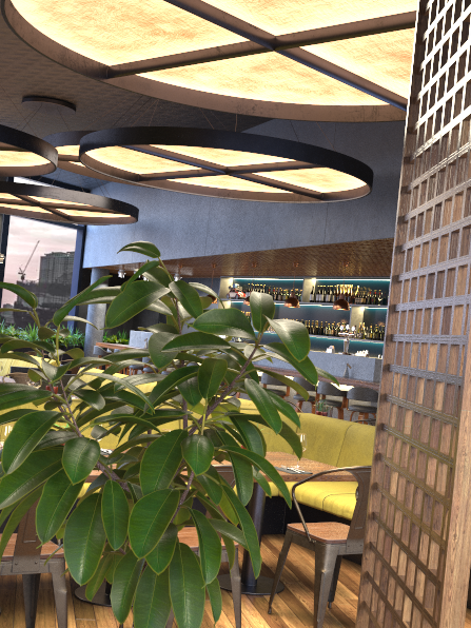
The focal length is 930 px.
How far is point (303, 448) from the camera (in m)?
5.628
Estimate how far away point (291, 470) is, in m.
5.498
